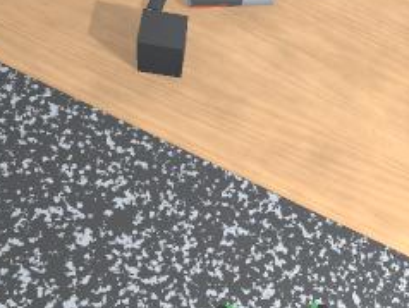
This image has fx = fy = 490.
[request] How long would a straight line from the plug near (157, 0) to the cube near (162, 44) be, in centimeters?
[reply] 7
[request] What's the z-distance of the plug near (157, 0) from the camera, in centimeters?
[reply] 40
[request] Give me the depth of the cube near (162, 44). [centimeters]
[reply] 35
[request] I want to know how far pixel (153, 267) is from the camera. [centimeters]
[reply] 31
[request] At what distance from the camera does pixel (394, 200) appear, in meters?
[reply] 0.34
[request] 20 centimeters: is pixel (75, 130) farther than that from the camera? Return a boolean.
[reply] true
